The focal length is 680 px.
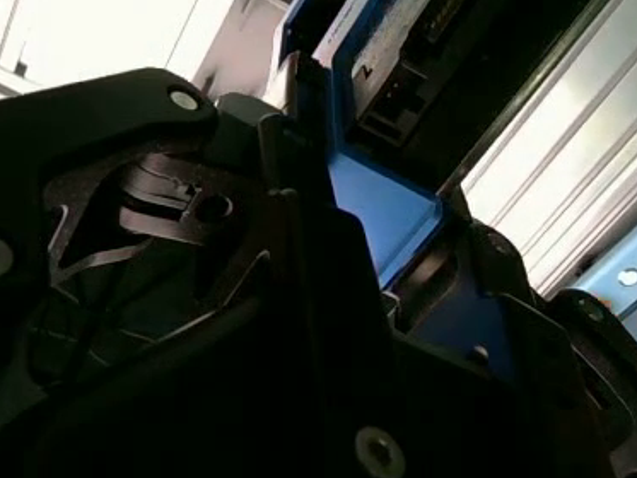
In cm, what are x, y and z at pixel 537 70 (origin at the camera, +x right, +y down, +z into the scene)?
(4.1, -3.2, 12.6)

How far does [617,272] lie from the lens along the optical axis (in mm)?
556

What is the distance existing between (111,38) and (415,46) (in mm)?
413

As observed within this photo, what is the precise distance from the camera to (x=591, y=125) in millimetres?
519

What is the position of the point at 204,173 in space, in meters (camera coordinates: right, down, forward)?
(-0.018, -0.011, 0.108)

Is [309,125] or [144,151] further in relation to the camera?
[309,125]

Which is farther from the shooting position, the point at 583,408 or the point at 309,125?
the point at 309,125

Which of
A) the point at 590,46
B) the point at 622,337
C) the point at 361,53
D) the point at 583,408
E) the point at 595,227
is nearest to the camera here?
the point at 583,408

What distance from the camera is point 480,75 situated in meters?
0.128

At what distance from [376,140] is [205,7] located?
0.378 metres

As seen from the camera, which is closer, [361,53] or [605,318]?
[605,318]

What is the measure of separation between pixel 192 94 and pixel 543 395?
0.070 metres

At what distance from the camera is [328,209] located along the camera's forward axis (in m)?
0.100

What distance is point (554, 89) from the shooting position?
50.3 cm

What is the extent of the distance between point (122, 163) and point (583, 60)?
1.530ft

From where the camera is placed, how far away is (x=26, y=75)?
50.7cm

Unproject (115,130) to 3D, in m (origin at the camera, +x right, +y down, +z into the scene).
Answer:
(-0.029, -0.015, 0.094)

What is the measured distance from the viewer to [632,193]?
553 millimetres

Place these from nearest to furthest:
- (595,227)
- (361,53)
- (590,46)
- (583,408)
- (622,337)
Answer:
(583,408), (622,337), (361,53), (590,46), (595,227)

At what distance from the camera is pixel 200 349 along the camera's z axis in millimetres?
79

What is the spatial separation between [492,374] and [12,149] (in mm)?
72

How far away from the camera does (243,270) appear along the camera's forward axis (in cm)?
9.8
